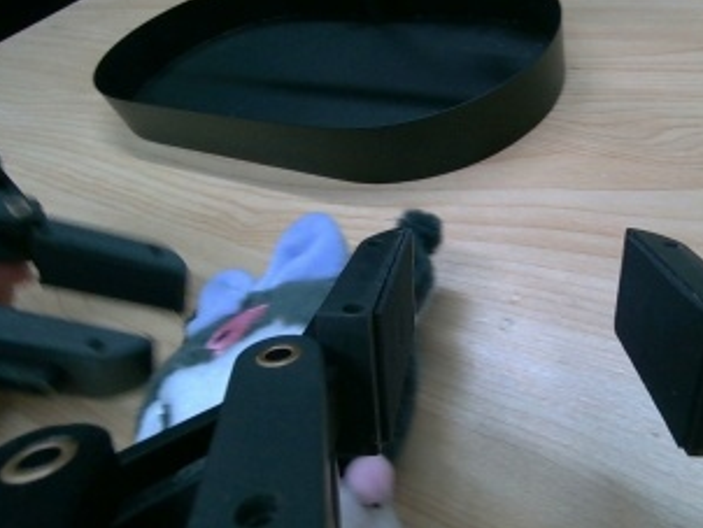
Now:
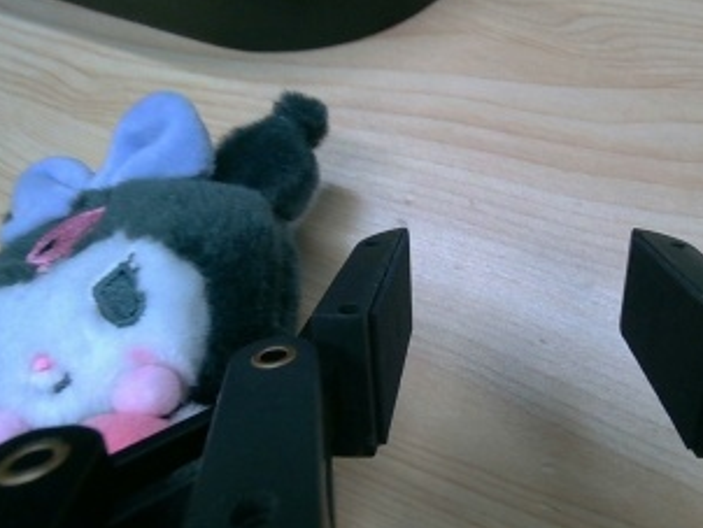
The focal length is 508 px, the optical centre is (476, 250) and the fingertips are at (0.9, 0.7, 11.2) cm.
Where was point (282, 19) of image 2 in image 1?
[404, 155]
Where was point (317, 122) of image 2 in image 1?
[433, 232]
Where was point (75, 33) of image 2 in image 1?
[245, 181]
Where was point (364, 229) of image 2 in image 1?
[473, 328]
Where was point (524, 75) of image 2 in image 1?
[617, 184]
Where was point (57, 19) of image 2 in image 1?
[234, 173]
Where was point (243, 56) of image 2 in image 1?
[371, 188]
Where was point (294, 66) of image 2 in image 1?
[412, 192]
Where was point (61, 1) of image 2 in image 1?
[236, 159]
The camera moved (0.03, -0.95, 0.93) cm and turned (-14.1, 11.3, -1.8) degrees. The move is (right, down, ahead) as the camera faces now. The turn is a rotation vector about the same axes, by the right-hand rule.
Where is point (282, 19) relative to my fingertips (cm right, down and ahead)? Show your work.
Same point in image 1: (404, 155)
Lens distortion: small, but there's too little parallax to triangulate reliably
Estimated depth ≈ 17.6 cm
Right of the camera = (x − centre x) × depth / focal length = (282 − 476) × 17.6 / 508 = -6.7 cm
Down from the camera = (y − centre y) × depth / focal length = (19 − 250) × 17.6 / 508 = -8.0 cm
Offset = (right, down, depth) − fingertips = (-6.7, -8.0, 17.6) − (0.9, 0.7, 11.2) = (-7.6, -8.7, 6.4) cm
Between the fingers? no
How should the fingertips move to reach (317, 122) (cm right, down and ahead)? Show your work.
Same point in image 1: (433, 232)
Lens distortion: small
Corrected for the turn = (433, 232) rotated by (14.1, -11.3, 1.8) degrees = (327, 96)
Parallax in y = 96 − 122 = -26 px
Pixels from centre = 96 − 250 = -154 px
Depth = (focal length × move down − pixels from centre × move ahead) / parallax = (508 × (-0.95) − (-154) × 0.93) / (-26) = (-482.6 − (-143.22)) / (-26) = -339.38 / (-26) = 13.1 cm
Right of the camera = (x − centre x) × depth / focal length = (317 − 476) × 13.1 / 508 = -4.1 cm
Down from the camera = (y − centre y) × depth / focal length = (122 − 250) × 13.1 / 508 = -3.3 cm
Offset = (right, down, depth) − fingertips = (-4.1, -3.3, 13.1) − (0.9, 0.7, 11.2) = (-5.0, -4.0, 1.9) cm
Between the fingers? no
